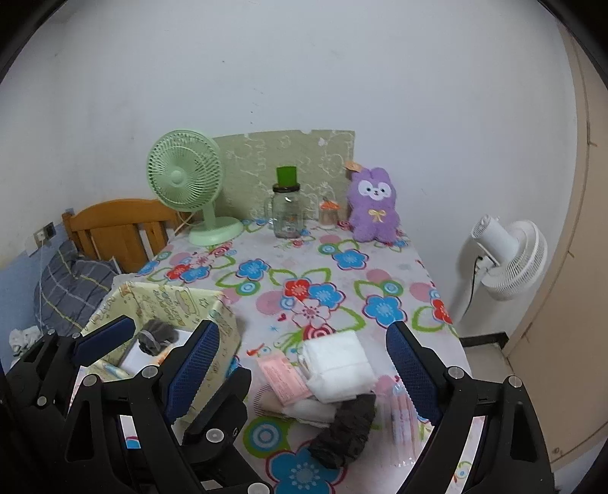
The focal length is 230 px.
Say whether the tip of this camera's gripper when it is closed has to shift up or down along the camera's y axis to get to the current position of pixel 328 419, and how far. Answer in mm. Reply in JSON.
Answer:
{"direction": "down", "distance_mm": 143}

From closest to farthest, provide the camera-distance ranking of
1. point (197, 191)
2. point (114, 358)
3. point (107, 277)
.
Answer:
point (114, 358) → point (197, 191) → point (107, 277)

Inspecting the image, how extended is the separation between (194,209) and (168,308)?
334mm

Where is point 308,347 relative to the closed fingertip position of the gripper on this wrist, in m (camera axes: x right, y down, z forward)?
(0.007, 0.071, 0.145)

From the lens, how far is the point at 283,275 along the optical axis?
1.610 ft

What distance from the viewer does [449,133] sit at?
542 millimetres

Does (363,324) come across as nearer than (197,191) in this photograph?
Yes

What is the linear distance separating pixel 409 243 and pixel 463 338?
868 mm

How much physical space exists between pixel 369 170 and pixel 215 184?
1.430 ft

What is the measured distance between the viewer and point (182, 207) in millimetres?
545

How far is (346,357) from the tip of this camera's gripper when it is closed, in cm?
15.5

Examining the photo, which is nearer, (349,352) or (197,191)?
(349,352)

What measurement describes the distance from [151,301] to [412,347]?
0.366 meters

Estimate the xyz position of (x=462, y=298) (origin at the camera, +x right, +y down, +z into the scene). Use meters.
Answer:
(0.712, 0.171, 0.856)

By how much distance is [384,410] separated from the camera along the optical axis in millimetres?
233

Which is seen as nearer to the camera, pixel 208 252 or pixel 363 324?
pixel 363 324

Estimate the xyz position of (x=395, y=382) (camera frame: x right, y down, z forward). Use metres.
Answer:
(0.126, 0.164, 0.266)

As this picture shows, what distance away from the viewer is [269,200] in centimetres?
73.6

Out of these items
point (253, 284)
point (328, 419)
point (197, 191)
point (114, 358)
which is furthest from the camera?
point (197, 191)

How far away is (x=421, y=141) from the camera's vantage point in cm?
57.6

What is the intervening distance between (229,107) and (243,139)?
0.117 m

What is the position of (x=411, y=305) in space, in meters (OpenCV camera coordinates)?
(0.201, 0.082, 0.392)

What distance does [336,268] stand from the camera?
0.503m

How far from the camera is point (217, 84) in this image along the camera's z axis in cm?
53.5

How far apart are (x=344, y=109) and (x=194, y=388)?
703 mm

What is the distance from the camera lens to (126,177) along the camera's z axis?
2.328 ft

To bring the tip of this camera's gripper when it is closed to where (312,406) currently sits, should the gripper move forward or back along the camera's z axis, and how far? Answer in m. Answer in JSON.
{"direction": "forward", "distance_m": 0.104}
